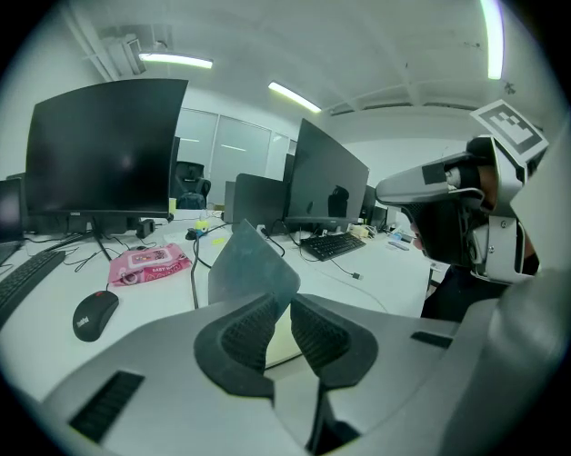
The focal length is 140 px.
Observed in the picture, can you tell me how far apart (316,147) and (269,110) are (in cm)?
349.1

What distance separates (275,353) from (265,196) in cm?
52.5

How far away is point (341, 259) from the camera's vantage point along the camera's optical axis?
0.52 metres

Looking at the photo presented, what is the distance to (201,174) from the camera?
51.47 inches

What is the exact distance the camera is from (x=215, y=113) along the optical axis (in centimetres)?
218.1

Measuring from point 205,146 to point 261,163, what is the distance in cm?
131.4

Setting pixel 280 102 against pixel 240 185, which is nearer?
pixel 240 185

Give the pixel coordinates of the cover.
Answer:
[251,266]

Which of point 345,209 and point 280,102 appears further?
point 280,102

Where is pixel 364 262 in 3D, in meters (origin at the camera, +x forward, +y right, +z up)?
(0.508, 0.317, -0.142)

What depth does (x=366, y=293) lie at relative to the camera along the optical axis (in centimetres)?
31.4

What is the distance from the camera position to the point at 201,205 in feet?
4.15

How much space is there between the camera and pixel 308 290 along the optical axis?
31.0cm

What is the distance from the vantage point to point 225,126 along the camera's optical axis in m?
2.40

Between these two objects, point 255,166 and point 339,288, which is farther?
point 255,166

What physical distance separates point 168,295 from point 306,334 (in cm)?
25.9

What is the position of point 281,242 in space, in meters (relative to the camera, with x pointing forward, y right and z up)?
(0.590, -0.018, -0.065)

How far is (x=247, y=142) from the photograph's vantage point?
9.136 feet
